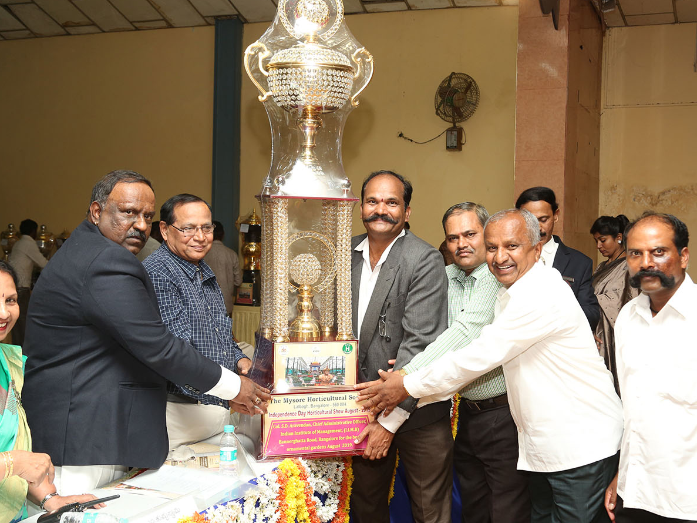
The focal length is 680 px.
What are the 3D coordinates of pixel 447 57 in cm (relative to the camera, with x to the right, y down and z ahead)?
(105, -218, 725)

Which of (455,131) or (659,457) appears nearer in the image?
(659,457)

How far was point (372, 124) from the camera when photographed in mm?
7573

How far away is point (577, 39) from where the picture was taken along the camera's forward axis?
615cm

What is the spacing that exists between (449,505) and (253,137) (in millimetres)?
6054

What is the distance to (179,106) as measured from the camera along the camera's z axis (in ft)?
27.0

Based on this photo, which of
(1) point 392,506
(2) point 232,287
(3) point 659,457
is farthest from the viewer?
(2) point 232,287

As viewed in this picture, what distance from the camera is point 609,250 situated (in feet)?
15.8

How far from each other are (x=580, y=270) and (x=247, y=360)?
5.49 ft

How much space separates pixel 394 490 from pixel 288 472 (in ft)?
2.69

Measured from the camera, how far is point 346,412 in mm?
2365

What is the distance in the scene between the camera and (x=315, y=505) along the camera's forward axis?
7.81ft

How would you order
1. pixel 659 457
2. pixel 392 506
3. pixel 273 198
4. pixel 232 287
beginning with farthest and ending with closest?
pixel 232 287 > pixel 392 506 > pixel 273 198 > pixel 659 457

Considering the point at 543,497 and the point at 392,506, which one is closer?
the point at 543,497

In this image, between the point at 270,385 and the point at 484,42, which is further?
the point at 484,42

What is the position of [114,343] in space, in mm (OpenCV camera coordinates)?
(-706, 247, 2062)

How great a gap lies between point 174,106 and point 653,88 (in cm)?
549

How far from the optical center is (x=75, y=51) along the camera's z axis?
854cm

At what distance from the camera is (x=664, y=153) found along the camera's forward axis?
733 cm

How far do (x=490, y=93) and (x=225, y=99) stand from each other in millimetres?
3008

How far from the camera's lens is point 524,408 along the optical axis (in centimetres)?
234

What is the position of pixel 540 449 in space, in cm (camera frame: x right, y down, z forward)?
(65, 64, 231)

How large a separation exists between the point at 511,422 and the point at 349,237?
988 mm
